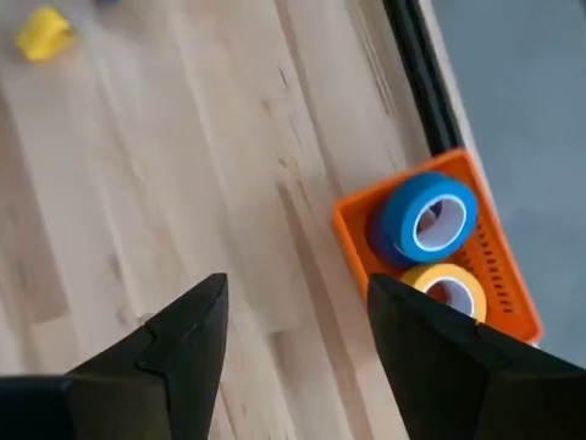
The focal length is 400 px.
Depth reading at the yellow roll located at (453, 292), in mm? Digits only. 295
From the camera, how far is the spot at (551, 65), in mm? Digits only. 1296
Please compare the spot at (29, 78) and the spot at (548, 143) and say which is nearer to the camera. spot at (29, 78)
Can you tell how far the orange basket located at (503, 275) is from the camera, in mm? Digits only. 306
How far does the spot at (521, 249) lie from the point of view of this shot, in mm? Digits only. 1238
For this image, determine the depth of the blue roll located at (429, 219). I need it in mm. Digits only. 289
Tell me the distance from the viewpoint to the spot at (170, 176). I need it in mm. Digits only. 305
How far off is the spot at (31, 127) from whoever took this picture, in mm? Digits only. 285
